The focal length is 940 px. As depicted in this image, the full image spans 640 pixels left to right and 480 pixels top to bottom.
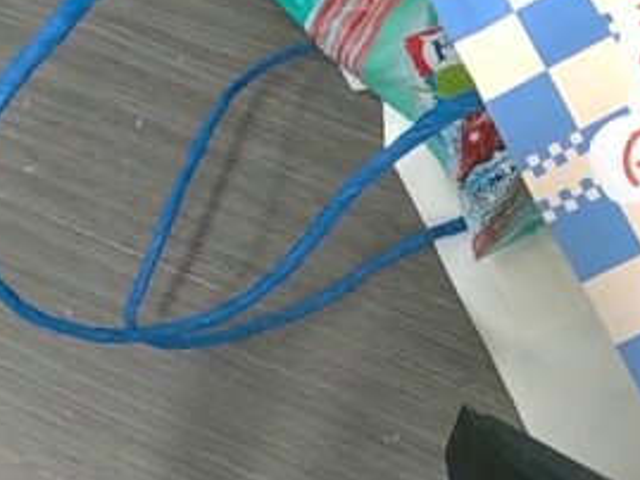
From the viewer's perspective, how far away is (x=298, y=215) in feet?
1.04

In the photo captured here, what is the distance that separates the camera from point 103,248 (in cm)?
31.8

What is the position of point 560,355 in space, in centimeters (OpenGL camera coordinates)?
(7.4, -3.7, -30.2)

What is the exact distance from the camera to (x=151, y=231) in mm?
318

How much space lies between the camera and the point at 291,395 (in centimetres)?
30.5

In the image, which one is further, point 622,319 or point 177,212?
point 177,212

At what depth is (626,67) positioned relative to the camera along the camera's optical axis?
0.559 feet

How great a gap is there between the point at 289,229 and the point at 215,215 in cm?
2.6

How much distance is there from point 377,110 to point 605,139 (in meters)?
0.16

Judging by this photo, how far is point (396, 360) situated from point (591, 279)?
0.14 meters

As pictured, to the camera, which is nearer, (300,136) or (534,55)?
(534,55)

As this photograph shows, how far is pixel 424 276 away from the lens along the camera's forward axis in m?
0.31

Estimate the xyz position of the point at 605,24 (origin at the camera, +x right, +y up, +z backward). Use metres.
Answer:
(0.048, 0.037, -0.172)

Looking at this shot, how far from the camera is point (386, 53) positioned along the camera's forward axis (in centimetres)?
29.5

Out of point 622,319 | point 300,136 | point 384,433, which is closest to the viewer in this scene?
point 622,319

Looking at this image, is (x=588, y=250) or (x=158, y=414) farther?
(x=158, y=414)

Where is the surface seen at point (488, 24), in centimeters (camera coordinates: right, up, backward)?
(2.9, 3.8, -17.4)

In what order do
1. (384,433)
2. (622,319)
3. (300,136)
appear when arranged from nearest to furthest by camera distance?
1. (622,319)
2. (384,433)
3. (300,136)

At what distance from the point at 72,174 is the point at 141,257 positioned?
0.131 ft

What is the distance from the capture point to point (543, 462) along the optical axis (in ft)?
0.39

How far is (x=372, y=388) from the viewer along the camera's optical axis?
304mm

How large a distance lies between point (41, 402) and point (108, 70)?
12.0 cm
